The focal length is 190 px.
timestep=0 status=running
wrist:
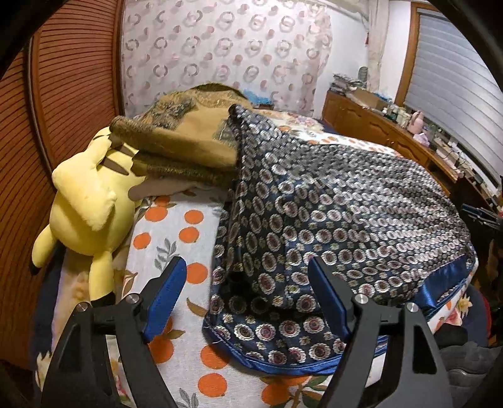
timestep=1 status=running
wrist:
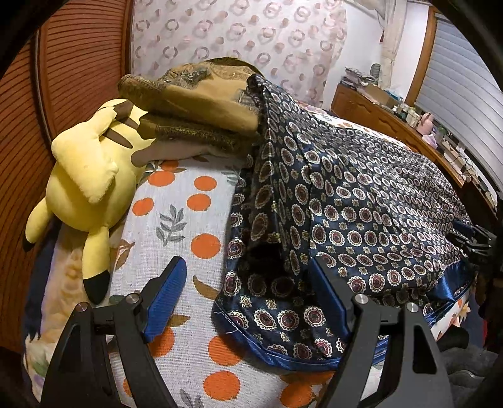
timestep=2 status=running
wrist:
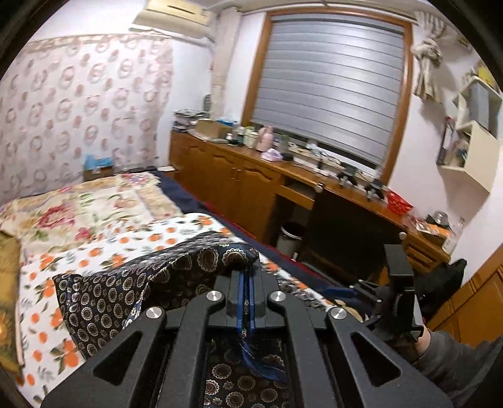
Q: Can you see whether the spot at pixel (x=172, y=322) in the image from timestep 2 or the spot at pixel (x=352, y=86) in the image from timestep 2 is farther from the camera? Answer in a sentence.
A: Of the spot at pixel (x=172, y=322) in the image from timestep 2 and the spot at pixel (x=352, y=86) in the image from timestep 2, the camera is farther from the spot at pixel (x=352, y=86) in the image from timestep 2.
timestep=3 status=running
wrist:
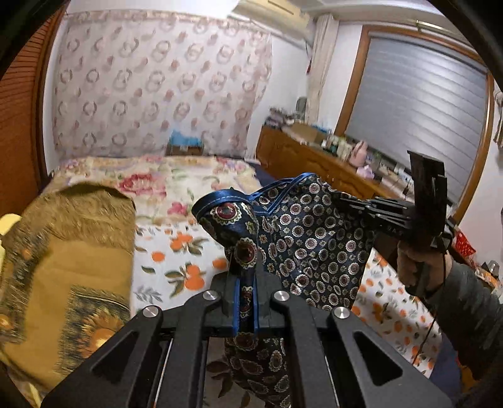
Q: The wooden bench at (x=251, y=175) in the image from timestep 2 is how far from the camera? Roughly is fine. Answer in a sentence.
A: The scene depth at the wooden bench at (x=251, y=175) in the image from timestep 2 is 149 cm.
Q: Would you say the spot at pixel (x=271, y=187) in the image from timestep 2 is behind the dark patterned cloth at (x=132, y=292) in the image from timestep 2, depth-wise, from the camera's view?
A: Yes.
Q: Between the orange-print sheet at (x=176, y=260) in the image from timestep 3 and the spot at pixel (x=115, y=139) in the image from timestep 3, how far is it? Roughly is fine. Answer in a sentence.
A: distance from the spot at pixel (x=115, y=139) in the image from timestep 3 to the orange-print sheet at (x=176, y=260) in the image from timestep 3 is roughly 187 cm
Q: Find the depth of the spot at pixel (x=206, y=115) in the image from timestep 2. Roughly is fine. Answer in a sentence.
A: Measured from the camera, the spot at pixel (x=206, y=115) in the image from timestep 2 is 200 cm away.
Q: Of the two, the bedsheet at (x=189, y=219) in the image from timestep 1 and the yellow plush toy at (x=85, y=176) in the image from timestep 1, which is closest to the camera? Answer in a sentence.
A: Of the bedsheet at (x=189, y=219) in the image from timestep 1 and the yellow plush toy at (x=85, y=176) in the image from timestep 1, the lower depth value goes to the bedsheet.
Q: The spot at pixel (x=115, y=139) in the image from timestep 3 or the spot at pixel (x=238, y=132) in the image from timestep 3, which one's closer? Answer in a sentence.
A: Of the spot at pixel (x=238, y=132) in the image from timestep 3 and the spot at pixel (x=115, y=139) in the image from timestep 3, the one in front from the camera's view is the spot at pixel (x=115, y=139) in the image from timestep 3.
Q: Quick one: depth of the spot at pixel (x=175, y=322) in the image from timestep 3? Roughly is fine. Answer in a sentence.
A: The spot at pixel (x=175, y=322) in the image from timestep 3 is at a depth of 6 cm.
